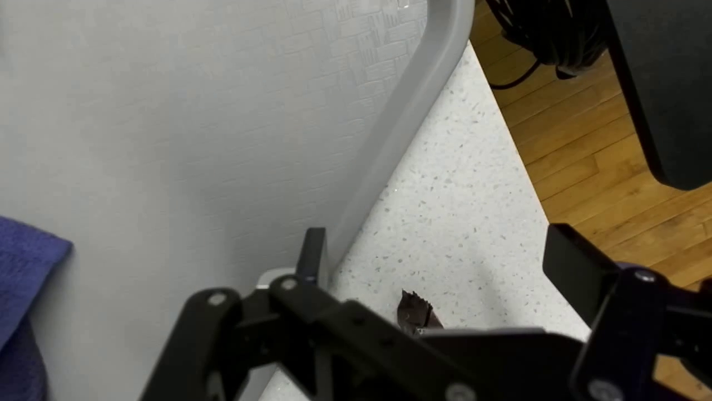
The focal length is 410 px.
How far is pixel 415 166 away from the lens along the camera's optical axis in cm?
24.1

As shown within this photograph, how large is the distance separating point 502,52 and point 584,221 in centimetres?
54.0

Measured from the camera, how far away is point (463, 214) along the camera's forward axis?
0.25m

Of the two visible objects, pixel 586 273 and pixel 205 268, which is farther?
pixel 205 268

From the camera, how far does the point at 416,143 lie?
0.780 feet

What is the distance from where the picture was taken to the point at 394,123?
221mm

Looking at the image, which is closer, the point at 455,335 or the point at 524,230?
the point at 455,335

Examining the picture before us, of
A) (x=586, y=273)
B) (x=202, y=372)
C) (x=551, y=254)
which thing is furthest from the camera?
(x=551, y=254)

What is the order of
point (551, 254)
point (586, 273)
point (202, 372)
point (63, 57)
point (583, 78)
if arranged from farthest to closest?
point (583, 78)
point (63, 57)
point (551, 254)
point (586, 273)
point (202, 372)

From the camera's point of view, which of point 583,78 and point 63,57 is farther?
point 583,78

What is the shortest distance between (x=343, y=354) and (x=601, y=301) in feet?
0.28

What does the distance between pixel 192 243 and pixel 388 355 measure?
198mm

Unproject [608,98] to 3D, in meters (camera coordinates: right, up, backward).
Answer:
(0.660, 0.258, -1.079)

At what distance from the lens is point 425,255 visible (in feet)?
0.84

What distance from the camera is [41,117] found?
0.736ft

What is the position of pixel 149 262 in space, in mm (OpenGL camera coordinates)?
(-128, -40, -248)

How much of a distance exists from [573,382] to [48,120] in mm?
270

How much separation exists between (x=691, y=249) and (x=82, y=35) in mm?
1514

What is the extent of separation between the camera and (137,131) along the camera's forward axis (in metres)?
0.23

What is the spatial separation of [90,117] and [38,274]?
9.3 cm

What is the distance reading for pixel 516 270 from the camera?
26.0 cm

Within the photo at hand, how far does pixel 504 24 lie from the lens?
44.4 centimetres

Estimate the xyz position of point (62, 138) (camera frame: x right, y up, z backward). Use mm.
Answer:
(-167, 32, -227)
